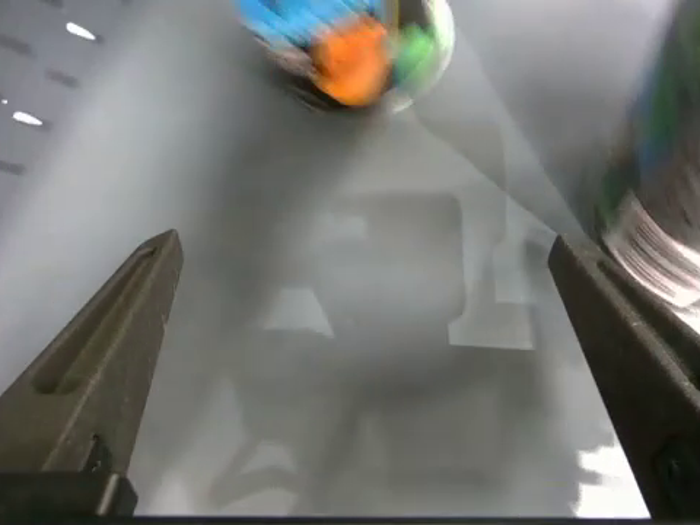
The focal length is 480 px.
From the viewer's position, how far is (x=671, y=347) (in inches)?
3.52

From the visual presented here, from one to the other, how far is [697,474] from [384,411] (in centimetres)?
8.3

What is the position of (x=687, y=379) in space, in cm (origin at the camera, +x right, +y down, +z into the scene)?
(5.6, 2.0, 8.0)

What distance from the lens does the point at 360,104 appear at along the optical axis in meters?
0.17

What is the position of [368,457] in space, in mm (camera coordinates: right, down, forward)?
(5, 58, 141)

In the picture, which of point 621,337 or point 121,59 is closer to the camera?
point 621,337

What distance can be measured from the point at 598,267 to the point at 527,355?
0.04 meters

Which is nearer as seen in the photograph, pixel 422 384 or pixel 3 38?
pixel 422 384

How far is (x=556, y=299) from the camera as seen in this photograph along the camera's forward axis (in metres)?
0.14

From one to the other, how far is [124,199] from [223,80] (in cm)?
7.0

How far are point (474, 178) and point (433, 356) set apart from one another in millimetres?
59

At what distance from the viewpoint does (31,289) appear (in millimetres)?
218

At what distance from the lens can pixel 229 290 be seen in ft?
0.58

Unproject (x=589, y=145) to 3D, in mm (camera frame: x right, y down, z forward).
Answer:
(73, -36, 146)

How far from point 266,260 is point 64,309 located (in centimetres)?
10.3

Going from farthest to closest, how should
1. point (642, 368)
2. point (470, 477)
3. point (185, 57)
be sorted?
point (185, 57)
point (470, 477)
point (642, 368)

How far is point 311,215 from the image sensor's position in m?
0.17

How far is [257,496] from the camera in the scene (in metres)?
0.15

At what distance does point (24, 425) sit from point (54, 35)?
21.2 centimetres

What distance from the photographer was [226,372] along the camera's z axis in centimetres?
16.7

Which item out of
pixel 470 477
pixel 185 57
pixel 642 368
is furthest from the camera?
pixel 185 57

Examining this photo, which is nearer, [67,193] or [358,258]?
[358,258]

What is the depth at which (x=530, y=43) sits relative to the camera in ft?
0.54
